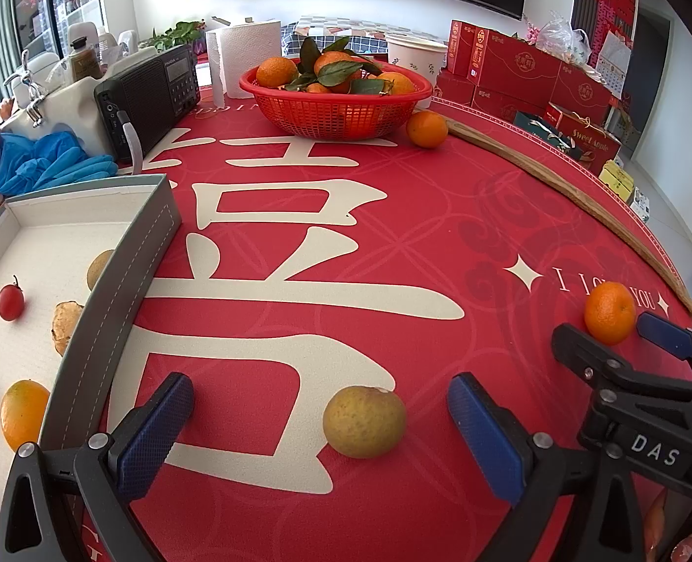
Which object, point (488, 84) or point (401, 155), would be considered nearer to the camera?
point (401, 155)

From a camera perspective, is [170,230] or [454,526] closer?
[454,526]

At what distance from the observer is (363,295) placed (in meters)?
0.137

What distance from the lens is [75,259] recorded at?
133 mm

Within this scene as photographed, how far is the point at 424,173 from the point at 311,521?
0.217m

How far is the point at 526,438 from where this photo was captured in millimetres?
64

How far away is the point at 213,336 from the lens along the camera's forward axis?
0.388 ft

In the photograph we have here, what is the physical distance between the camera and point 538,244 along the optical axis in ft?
0.566

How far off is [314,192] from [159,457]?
163 millimetres

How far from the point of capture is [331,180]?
192mm

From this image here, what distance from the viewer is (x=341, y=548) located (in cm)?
7.3

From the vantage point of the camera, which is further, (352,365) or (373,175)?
(373,175)

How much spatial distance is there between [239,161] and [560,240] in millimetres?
244

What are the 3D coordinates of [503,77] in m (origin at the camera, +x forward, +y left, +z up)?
(0.932, -0.683, 0.854)

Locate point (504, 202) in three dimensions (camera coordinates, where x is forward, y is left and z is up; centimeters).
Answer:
(19.6, -11.7, 5.8)

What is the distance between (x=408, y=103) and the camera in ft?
0.639

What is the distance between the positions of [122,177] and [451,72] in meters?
1.468

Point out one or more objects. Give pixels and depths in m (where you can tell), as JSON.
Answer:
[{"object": "grey tray", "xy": [131, 270], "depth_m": 0.113}, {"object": "cloth", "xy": [426, 230], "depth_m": 0.167}, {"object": "red basket", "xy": [335, 108], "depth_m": 0.183}, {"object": "yellow-green citrus", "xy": [364, 422], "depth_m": 0.082}, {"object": "small red tomato", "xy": [11, 302]}]
